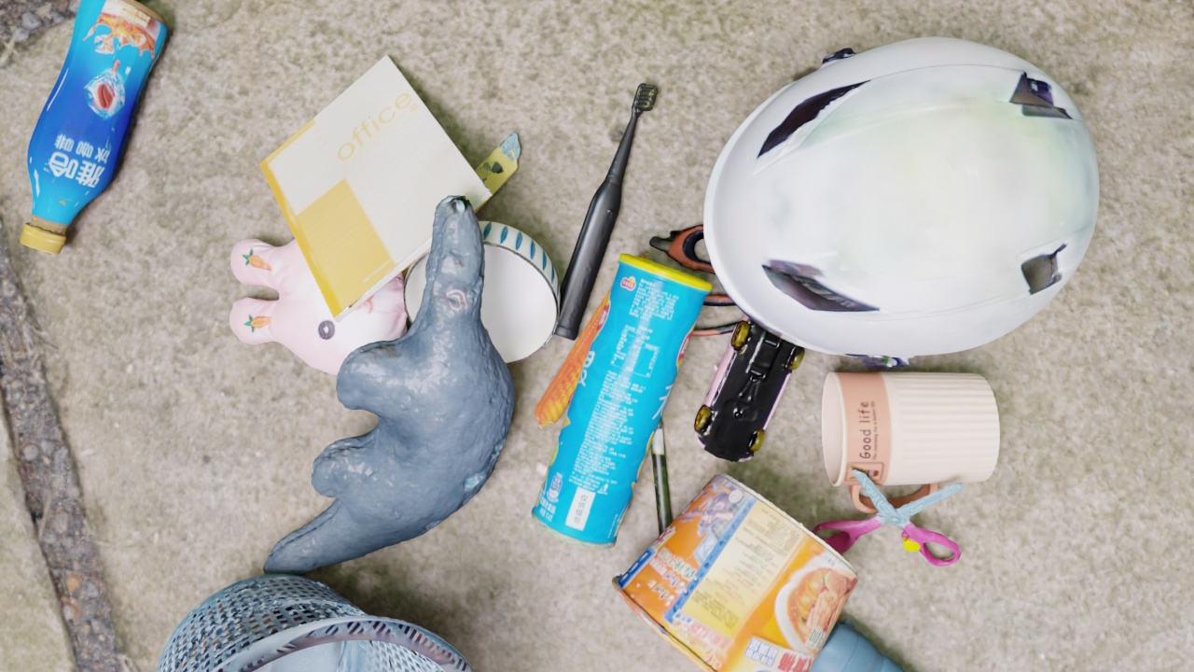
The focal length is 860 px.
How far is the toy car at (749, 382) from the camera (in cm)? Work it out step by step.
Edges: (773, 334), (715, 456)
Physical size ~ 10.4 cm
Size in pixels = sqrt((773 - 715)**2 + (456 - 334)**2) = 135 px
Depth = focal length * physical size / size in pixels = 860 * 10.4 / 135 = 66.3 cm
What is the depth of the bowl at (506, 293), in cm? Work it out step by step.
Edges: (403, 295), (559, 295)
Physical size ~ 12.0 cm
Size in pixels = 559 - 403 = 156 px
Depth = focal length * physical size / size in pixels = 860 * 12.0 / 156 = 66.2 cm
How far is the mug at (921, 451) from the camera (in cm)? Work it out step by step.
Edges: (821, 442), (999, 442)
Physical size ~ 13.0 cm
Size in pixels = 999 - 821 = 178 px
Depth = focal length * physical size / size in pixels = 860 * 13.0 / 178 = 62.8 cm
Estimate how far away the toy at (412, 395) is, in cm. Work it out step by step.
Edges: (458, 197), (314, 570)
Physical size ~ 29.7 cm
Size in pixels = sqrt((458 - 314)**2 + (570 - 197)**2) = 400 px
Depth = focal length * physical size / size in pixels = 860 * 29.7 / 400 = 63.9 cm
